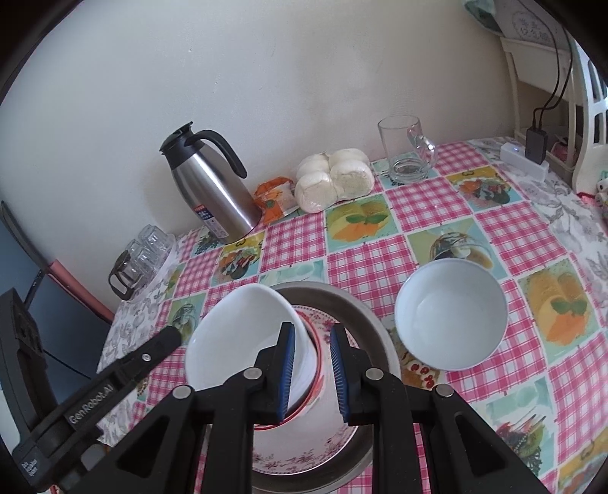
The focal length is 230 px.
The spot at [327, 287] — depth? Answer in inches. 9.7 in
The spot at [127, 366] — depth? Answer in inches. 3.7 in
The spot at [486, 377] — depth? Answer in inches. 6.5 in
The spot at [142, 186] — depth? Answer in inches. 22.0 in
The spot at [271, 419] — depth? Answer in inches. 2.6 in
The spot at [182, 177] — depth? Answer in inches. 15.5 in
